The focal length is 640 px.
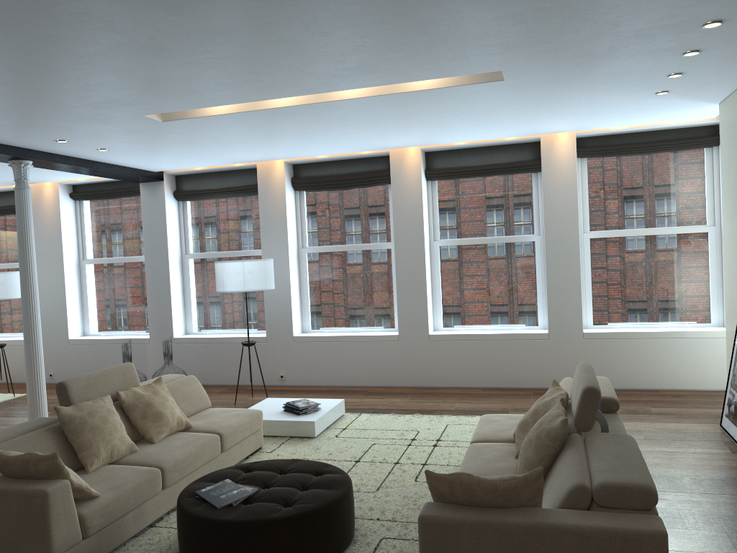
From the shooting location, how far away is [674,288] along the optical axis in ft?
24.7

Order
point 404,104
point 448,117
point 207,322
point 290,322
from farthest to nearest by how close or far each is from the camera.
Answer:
point 207,322 → point 290,322 → point 448,117 → point 404,104

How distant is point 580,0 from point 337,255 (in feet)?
18.6

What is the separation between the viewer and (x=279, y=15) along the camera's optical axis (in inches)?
132

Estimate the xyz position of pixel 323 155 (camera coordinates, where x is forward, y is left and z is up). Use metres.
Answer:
(8.30, 0.59, 1.57)

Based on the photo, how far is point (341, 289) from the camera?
28.5ft

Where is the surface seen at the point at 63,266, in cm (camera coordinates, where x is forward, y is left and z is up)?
(951, 454, 16)

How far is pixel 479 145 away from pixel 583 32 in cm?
403

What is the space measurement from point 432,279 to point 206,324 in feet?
11.1

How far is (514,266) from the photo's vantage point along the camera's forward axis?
8.03 m

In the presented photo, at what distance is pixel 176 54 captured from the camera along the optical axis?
3.88 m

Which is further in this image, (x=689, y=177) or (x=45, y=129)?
(x=689, y=177)

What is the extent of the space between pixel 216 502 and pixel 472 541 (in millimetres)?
1588

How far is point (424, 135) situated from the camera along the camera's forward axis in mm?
7002

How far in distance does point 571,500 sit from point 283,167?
6499 millimetres

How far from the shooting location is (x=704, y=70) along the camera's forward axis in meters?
4.89

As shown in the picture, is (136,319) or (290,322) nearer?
(290,322)

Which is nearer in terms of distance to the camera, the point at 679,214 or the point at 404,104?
the point at 404,104

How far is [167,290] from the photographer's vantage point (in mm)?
9037

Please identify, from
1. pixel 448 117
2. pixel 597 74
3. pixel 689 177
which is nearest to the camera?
pixel 597 74

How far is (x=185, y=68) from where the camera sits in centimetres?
418

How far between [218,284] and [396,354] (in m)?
2.40

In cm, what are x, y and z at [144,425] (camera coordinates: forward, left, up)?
(480, 169, -112)
